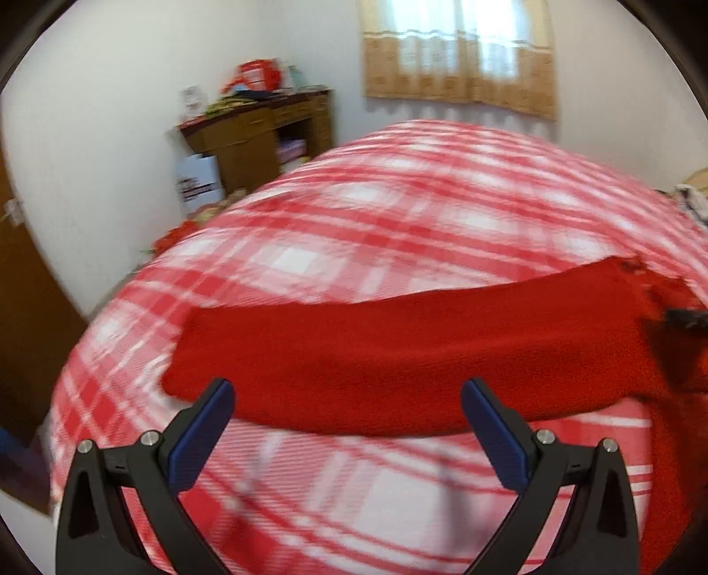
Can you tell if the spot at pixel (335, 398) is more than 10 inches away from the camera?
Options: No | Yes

No

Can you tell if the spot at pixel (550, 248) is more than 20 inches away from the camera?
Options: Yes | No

No

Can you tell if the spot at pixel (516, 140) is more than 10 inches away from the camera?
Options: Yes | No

Yes

